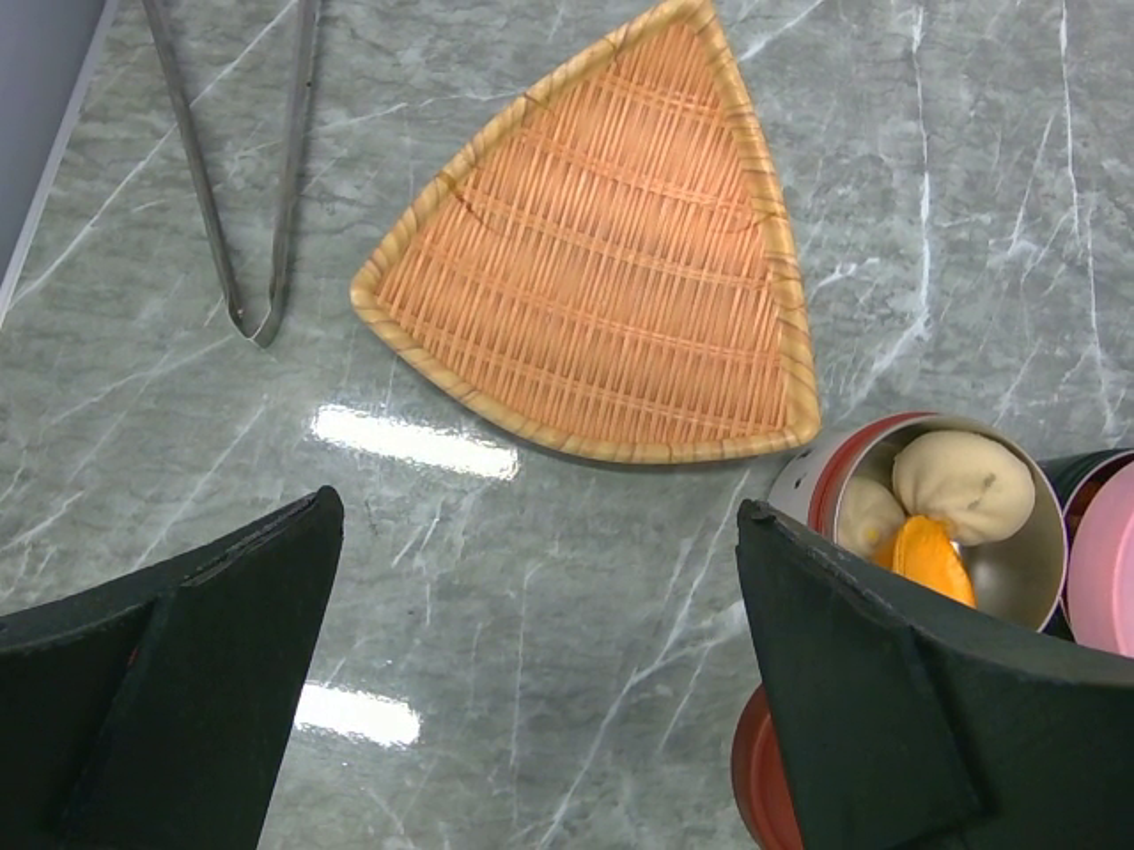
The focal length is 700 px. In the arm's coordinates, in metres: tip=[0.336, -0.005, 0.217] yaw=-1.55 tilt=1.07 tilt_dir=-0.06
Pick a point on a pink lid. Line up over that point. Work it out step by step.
Pink lid: pixel (1101, 571)
Where the gripper would land: (497, 535)
Gap right in the image ≈ 0.250 m
Gap up in the image ≈ -0.015 m
Image right, in the arm's axes = (cos(yaw), sin(yaw)) = (cos(-1.55), sin(-1.55)) = (0.021, -1.000)
Image up, in the arm's axes = (-sin(yaw), cos(yaw)) = (1.000, 0.021)
Move = gap right × image right + gap up × image up = 0.250 × (0.021, -1.000) + (-0.015) × (1.000, 0.021) = (-0.010, -0.250) m
Target = tip + move = (0.336, -0.005) + (-0.010, -0.250) = (0.326, -0.255) m
Length of the move = √((-0.010)² + (-0.250)²) = 0.250 m
Lined up before moving (within 0.02 m)? 0.250 ≥ 0.02, so no
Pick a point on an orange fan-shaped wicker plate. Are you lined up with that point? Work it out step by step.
Orange fan-shaped wicker plate: pixel (589, 278)
Where the gripper would land: (497, 535)
Gap right in the image ≈ 0.043 m
Gap up in the image ≈ 0.133 m
Image right, in the arm's axes = (cos(yaw), sin(yaw)) = (cos(-1.55), sin(-1.55)) = (0.021, -1.000)
Image up, in the arm's axes = (-sin(yaw), cos(yaw)) = (1.000, 0.021)
Move = gap right × image right + gap up × image up = 0.043 × (0.021, -1.000) + 0.133 × (1.000, 0.021) = (0.134, -0.040) m
Target = tip + move = (0.336, -0.005) + (0.134, -0.040) = (0.470, -0.045) m
Length of the move = √(0.134² + (-0.040)²) = 0.140 m
Lined up (within 0.02 m)? 0.140 ≥ 0.02, so no
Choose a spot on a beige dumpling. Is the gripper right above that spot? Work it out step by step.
Beige dumpling: pixel (959, 479)
Where the gripper would land: (497, 535)
Gap right in the image ≈ 0.194 m
Gap up in the image ≈ 0.024 m
Image right, in the arm's axes = (cos(yaw), sin(yaw)) = (cos(-1.55), sin(-1.55)) = (0.021, -1.000)
Image up, in the arm's axes = (-sin(yaw), cos(yaw)) = (1.000, 0.021)
Move = gap right × image right + gap up × image up = 0.194 × (0.021, -1.000) + 0.024 × (1.000, 0.021) = (0.028, -0.193) m
Target = tip + move = (0.336, -0.005) + (0.028, -0.193) = (0.364, -0.198) m
Length of the move = √(0.028² + (-0.193)²) = 0.195 m
Lined up (within 0.02 m)? 0.195 ≥ 0.02, so no
